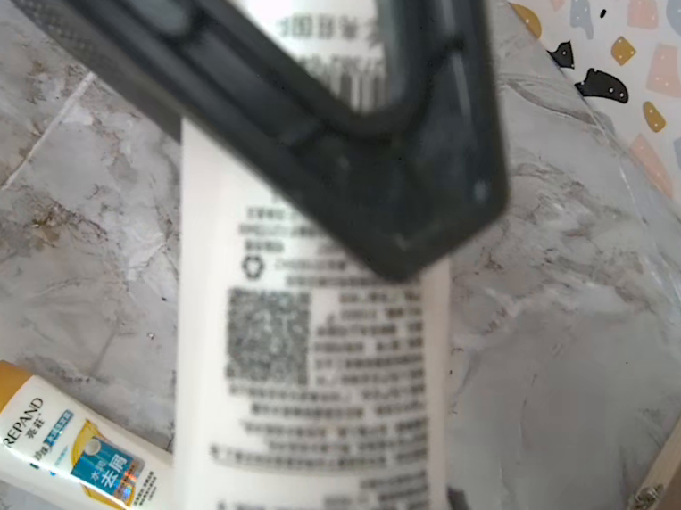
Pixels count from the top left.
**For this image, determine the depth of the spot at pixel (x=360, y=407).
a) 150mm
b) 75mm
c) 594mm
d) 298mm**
b) 75mm

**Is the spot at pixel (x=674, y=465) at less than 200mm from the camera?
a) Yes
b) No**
b) No

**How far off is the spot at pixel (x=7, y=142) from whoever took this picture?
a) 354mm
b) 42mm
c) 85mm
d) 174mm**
a) 354mm

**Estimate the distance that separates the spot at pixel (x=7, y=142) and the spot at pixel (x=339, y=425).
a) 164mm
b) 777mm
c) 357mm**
c) 357mm

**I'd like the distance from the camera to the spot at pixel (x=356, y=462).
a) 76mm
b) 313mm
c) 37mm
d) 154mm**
a) 76mm

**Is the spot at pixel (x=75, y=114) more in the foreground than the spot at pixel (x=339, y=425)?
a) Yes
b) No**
b) No

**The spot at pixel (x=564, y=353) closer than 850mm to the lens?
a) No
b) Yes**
b) Yes

